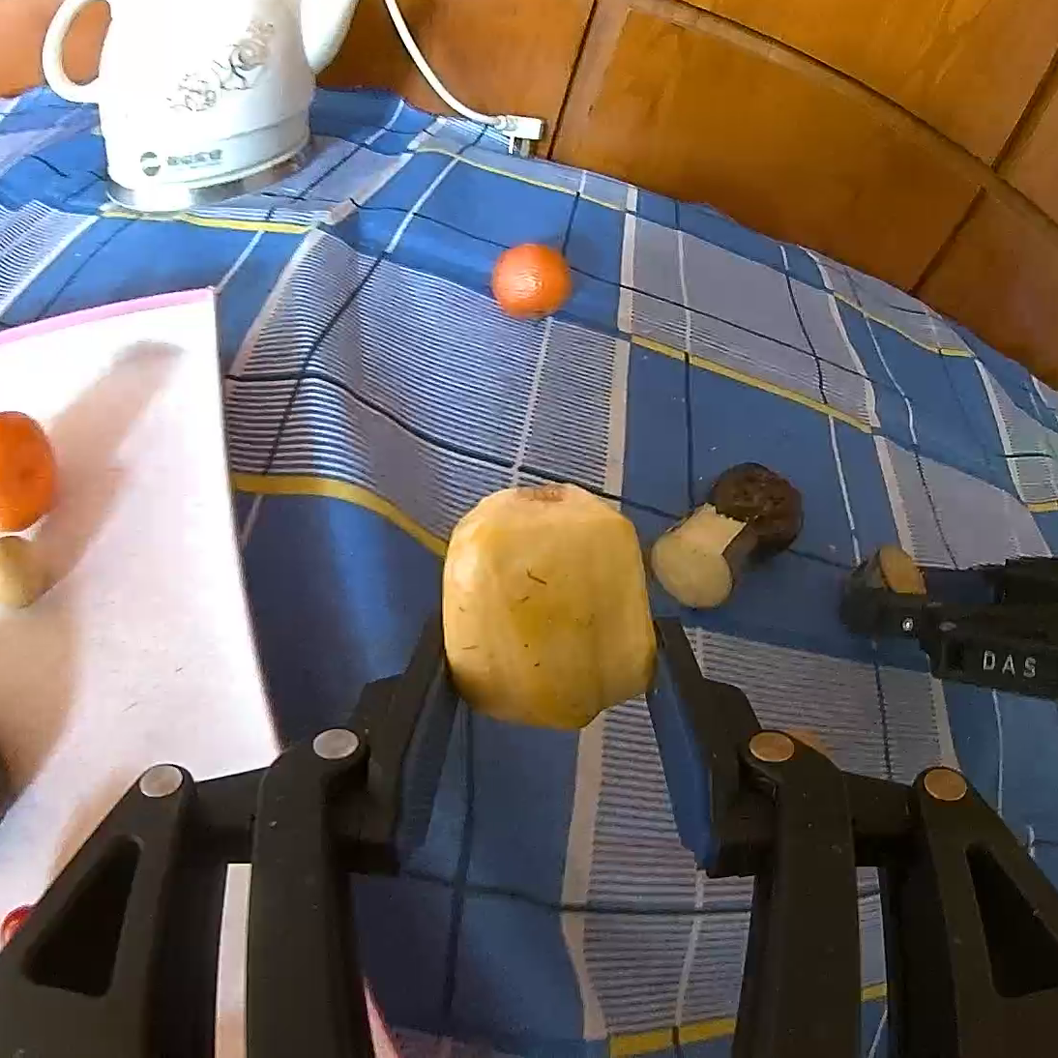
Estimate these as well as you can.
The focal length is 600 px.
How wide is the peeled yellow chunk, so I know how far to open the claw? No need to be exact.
approx. 4 cm
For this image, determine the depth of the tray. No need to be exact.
approx. 16 cm
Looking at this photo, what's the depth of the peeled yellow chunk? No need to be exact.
approx. 10 cm
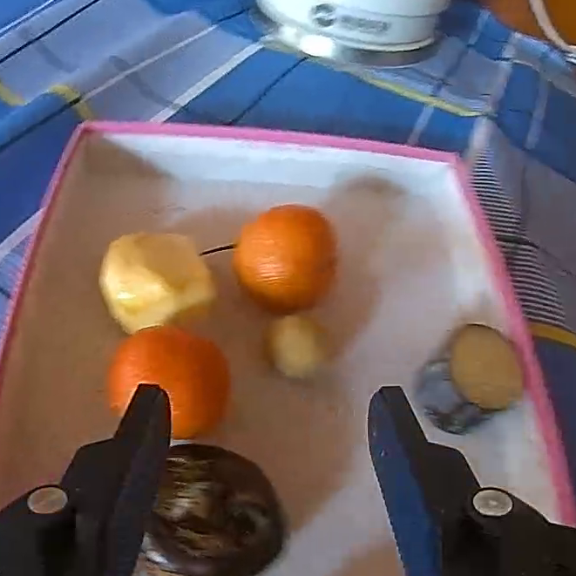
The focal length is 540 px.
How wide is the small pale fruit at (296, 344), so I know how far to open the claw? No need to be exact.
approx. 2 cm
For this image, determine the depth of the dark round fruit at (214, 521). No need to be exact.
approx. 14 cm
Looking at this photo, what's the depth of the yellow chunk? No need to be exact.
approx. 18 cm
